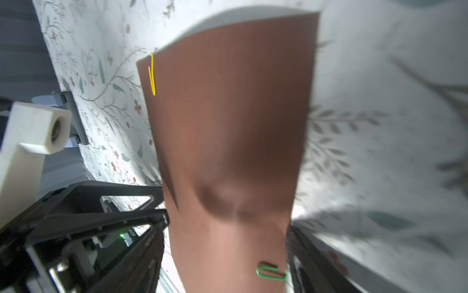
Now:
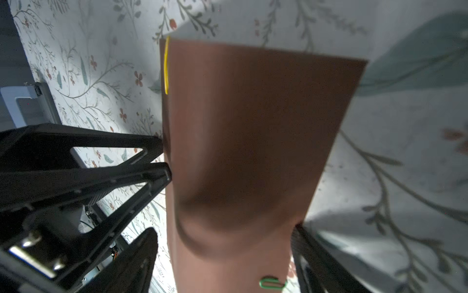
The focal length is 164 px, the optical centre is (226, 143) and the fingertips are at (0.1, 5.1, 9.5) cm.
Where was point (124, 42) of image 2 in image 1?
[137, 26]
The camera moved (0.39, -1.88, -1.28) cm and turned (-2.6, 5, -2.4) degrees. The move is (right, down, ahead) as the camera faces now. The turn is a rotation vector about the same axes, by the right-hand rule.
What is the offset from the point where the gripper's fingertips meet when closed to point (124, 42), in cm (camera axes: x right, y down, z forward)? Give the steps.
Match in image 1: (137, 26)
Lens distortion: small
Without the rotation = (137, 26) rotated by (2.6, -5, 2.4) degrees = (120, 3)
Parallax in y = 3 - 42 = -39 px
Pixels from centre = 3 - 143 = -140 px
Depth = (focal length * move down - pixels from centre * move ahead) / parallax = (164 * (-1.88) - (-140) * (-1.28)) / (-39) = (-308.32 - 179.2) / (-39) = -487.52 / (-39) = 12.5 cm
Right of the camera: about -7.8 cm
Down from the camera: about -7.2 cm
Offset = (right, down, depth) - fingertips = (-7.8, -7.2, 12.5) - (0.1, 5.1, 9.5) = (-7.9, -12.3, 3.0) cm
Would closing now pinch that exact spot? no
